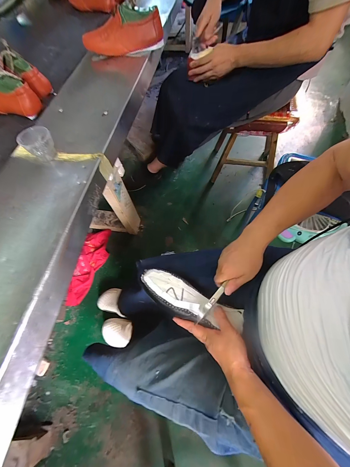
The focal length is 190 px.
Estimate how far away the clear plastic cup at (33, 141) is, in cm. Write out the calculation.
Endpoints: (16, 142), (54, 142)
Real size ≈ 8.3 cm
Size in pixels = 54 - 16 = 38 px
Depth = focal length * real size / size in pixels = 190 * 8.3 / 38 = 41.5 cm
